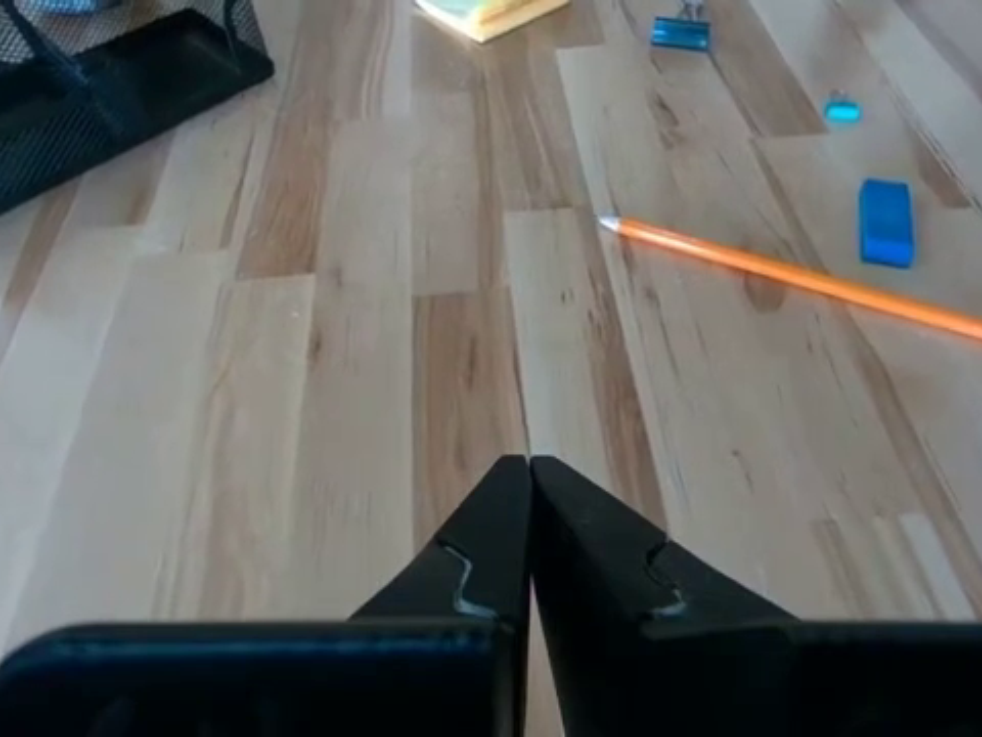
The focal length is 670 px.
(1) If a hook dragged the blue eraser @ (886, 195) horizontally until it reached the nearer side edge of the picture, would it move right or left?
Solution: right
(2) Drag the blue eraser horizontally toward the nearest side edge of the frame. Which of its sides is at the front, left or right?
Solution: right
